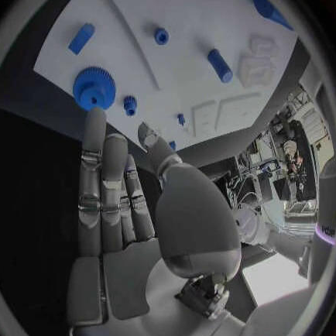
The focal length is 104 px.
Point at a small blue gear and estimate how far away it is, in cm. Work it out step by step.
Location: (131, 104)
Edge pixels: (130, 95), (130, 115)
Size in pixels = 115 − 95 = 20 px
Actual size ≈ 2.7 cm
Distance from the camera = focal length × actual size / size in pixels = 104 × 2.7 / 20 = 14.0 cm
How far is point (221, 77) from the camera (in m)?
0.078
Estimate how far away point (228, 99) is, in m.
0.159
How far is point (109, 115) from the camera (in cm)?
16.5
